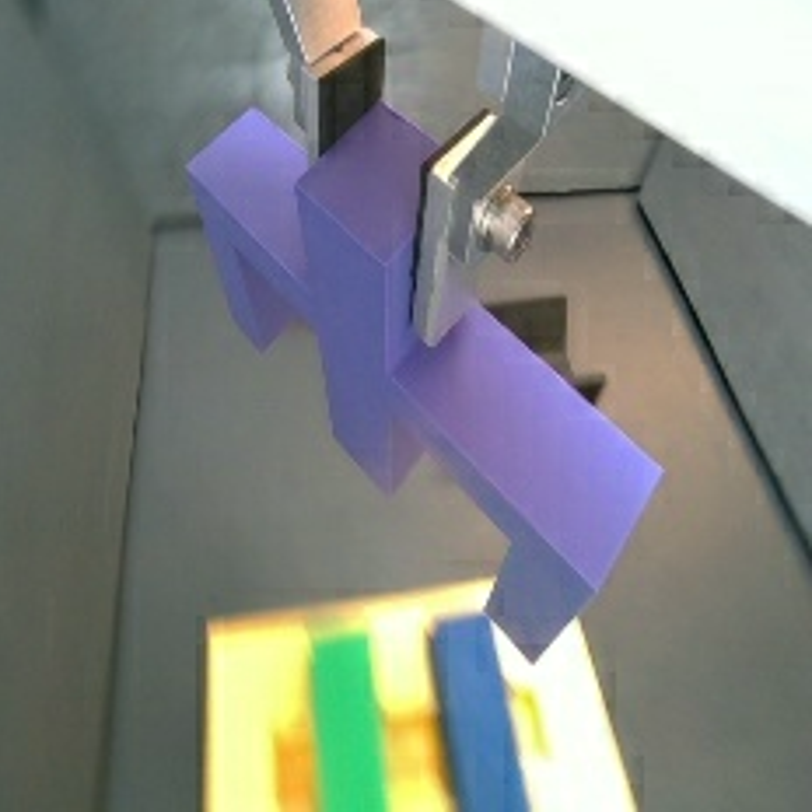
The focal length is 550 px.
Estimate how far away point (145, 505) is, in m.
0.436
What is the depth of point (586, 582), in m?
0.136
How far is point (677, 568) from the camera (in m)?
0.425
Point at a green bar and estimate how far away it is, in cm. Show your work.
Location: (348, 715)
Edges: (317, 725), (380, 721)
Apparent size = √((380 - 317)² + (725 - 721)²) = 63 px
Physical size ≈ 3.4 cm
Depth = focal length · physical size / apparent size = 550 · 3.4 / 63 = 29.7 cm
